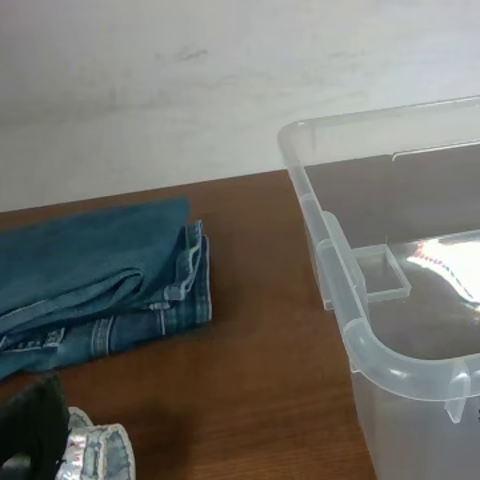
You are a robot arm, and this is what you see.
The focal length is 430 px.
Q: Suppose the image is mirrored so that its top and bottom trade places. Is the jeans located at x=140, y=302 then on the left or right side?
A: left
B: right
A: A
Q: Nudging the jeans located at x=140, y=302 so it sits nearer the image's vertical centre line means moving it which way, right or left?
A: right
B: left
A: A
